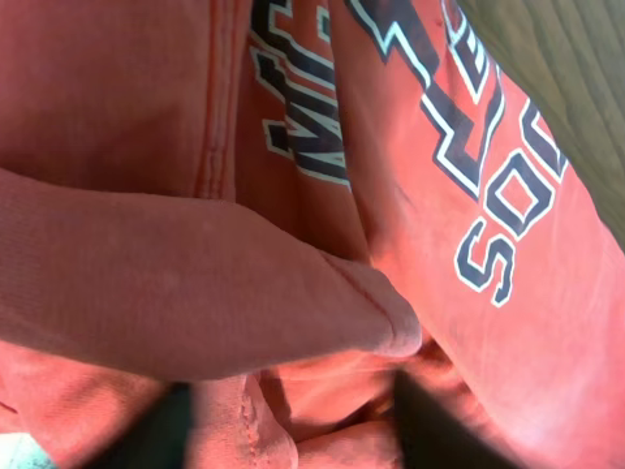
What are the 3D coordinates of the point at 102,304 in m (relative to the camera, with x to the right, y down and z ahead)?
(-0.043, 0.014, 0.084)

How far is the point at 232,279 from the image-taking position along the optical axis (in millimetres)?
96

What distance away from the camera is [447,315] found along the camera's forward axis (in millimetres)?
188

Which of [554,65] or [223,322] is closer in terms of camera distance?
[223,322]

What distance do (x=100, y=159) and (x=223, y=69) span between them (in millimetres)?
37

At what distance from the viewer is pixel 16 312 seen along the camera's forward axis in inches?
3.09

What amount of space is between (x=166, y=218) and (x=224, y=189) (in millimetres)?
27

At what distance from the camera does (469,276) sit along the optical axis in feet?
0.65

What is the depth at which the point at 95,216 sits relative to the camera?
0.09 meters

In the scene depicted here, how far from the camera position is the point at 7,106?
0.08 m

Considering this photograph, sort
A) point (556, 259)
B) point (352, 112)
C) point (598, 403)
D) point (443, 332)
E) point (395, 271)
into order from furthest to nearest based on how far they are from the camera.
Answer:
point (598, 403) → point (556, 259) → point (443, 332) → point (395, 271) → point (352, 112)

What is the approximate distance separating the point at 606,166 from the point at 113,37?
275 mm

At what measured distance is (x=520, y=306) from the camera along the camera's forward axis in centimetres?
22.6

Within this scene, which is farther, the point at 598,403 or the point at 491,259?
the point at 598,403

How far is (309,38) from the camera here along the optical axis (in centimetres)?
11.8

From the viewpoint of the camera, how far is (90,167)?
91mm

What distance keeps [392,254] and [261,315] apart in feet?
0.25

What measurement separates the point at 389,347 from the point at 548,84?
0.543 ft

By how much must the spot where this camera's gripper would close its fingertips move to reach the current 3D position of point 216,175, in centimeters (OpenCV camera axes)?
(-2.0, -5.0, 1.7)

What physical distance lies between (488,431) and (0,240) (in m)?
0.25

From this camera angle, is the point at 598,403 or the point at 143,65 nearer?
the point at 143,65

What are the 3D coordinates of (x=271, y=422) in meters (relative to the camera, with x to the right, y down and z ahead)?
(-0.015, 0.066, 0.147)

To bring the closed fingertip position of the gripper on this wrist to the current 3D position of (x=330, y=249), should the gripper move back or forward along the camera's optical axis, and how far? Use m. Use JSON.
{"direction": "forward", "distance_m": 0.048}

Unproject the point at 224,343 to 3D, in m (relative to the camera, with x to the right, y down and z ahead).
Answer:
(-0.020, 0.024, 0.094)

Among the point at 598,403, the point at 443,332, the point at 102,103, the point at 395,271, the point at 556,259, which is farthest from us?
the point at 598,403

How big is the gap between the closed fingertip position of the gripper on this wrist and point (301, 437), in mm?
84

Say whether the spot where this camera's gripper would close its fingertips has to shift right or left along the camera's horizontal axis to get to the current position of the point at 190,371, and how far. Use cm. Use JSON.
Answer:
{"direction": "left", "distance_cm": 2.2}
